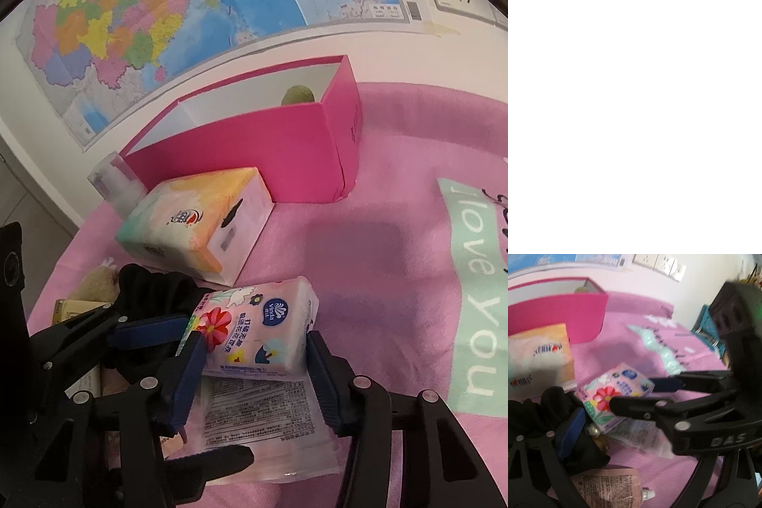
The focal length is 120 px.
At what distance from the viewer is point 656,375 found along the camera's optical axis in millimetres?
199

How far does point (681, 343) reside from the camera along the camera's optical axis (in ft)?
1.021

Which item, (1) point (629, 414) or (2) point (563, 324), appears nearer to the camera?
(1) point (629, 414)

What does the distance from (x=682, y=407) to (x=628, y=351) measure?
16.6 cm

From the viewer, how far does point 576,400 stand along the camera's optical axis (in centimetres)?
10.7

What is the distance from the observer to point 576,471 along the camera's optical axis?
0.213ft

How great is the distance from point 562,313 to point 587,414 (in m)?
0.141

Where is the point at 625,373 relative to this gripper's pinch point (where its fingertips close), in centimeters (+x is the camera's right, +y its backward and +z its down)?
(-0.5, -0.5, -3.9)

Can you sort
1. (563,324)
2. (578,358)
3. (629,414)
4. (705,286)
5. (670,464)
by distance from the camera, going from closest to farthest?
(629,414)
(670,464)
(563,324)
(578,358)
(705,286)

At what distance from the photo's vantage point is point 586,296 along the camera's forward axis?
0.421ft

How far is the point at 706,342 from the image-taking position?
66.5 centimetres

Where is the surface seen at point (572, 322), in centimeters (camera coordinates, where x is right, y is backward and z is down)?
(-9.5, -15.1, -8.9)

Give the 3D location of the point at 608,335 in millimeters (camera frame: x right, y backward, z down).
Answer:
(-53, -231, -92)

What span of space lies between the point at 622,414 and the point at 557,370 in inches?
2.96

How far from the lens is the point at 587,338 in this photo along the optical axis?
7.78 inches

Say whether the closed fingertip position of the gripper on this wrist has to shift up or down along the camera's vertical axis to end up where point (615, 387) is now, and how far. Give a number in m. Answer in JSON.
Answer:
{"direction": "up", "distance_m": 0.025}

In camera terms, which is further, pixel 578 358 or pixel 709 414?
pixel 578 358

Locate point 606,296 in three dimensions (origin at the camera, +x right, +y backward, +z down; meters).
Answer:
(-0.042, -0.146, -0.127)

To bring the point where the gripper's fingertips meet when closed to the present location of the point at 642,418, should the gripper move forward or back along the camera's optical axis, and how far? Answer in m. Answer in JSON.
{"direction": "back", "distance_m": 0.047}

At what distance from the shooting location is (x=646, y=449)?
0.115 m

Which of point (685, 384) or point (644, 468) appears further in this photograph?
point (685, 384)

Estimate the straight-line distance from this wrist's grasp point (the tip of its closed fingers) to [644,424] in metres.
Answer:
0.024

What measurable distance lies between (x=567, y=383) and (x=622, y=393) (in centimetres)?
6.5

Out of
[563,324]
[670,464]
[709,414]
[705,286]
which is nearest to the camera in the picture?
[709,414]

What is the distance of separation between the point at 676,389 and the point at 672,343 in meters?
0.193

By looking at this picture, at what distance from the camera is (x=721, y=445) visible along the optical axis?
0.043 metres

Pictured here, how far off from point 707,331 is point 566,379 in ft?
2.808
